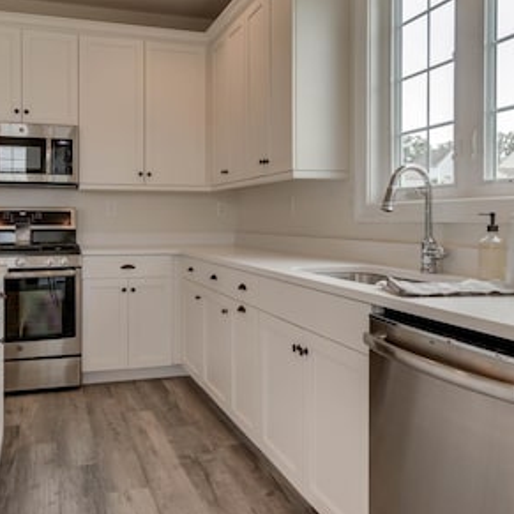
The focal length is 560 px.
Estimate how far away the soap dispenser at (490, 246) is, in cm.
178.3
